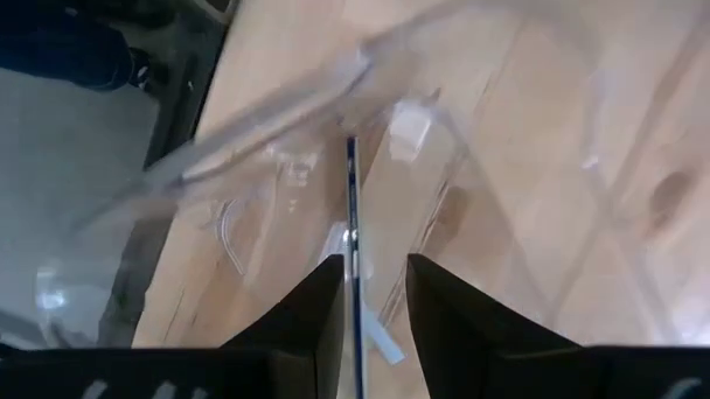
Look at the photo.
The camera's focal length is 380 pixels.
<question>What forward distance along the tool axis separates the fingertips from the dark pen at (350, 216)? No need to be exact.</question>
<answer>approximately 10 cm</answer>
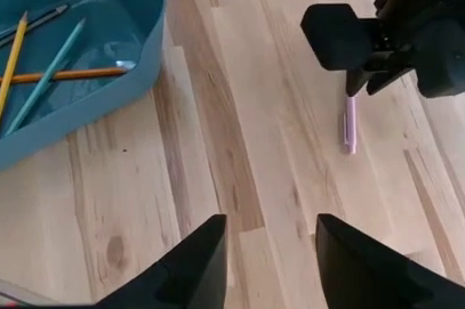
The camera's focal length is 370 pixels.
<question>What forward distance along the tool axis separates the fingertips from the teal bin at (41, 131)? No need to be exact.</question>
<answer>approximately 22 cm</answer>
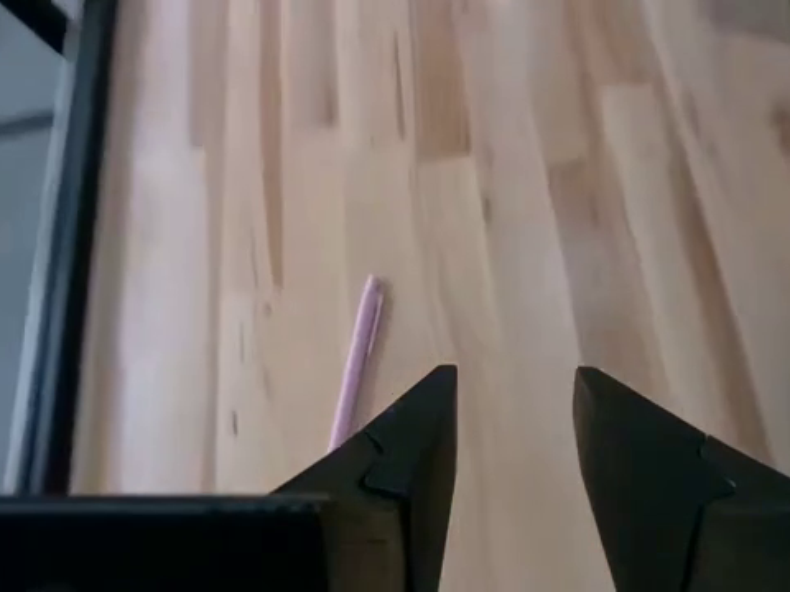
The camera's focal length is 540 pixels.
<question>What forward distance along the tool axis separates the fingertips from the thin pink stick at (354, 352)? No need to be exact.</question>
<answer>approximately 19 cm</answer>
